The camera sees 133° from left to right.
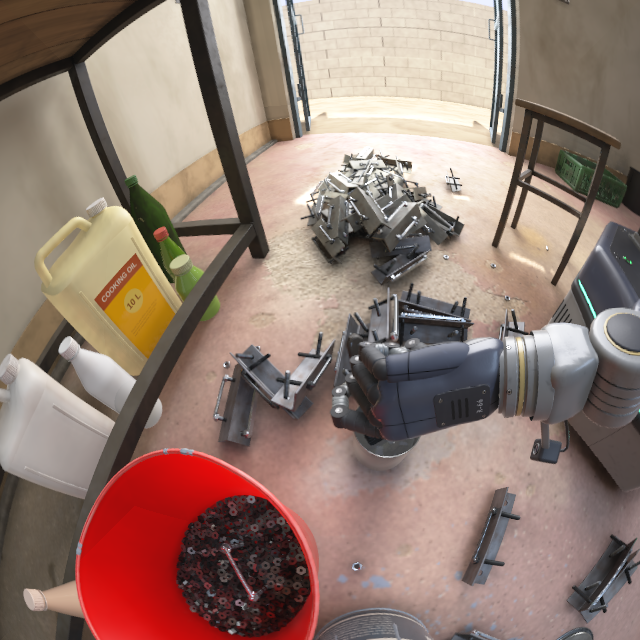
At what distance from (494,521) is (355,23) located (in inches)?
228.87

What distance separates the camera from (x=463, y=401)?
16.3 centimetres

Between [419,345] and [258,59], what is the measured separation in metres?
1.962

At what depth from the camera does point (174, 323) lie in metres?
0.443

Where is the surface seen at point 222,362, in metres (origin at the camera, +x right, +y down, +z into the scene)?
(-0.193, 0.084, 0.516)

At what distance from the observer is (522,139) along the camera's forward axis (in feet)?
1.337

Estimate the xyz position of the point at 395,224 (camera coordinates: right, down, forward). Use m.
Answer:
(0.174, -0.220, 0.592)

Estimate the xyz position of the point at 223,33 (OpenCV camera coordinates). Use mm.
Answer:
(-517, -1534, 823)

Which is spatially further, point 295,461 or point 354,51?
point 354,51

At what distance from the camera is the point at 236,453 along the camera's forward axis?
1.304 ft

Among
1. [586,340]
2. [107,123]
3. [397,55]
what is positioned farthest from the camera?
[397,55]

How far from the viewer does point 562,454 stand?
11.88 inches

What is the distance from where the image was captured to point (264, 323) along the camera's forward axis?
1.863ft

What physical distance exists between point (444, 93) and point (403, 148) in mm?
4044

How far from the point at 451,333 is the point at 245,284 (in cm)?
47.9

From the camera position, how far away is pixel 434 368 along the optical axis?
16.8 cm

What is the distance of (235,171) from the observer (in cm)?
52.0

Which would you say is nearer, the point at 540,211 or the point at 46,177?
the point at 46,177

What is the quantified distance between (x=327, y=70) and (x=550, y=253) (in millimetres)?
5195

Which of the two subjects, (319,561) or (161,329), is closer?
(319,561)

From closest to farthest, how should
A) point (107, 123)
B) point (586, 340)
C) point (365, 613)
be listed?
point (586, 340) → point (365, 613) → point (107, 123)

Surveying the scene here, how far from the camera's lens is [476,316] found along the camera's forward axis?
513 millimetres

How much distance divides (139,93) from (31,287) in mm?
763
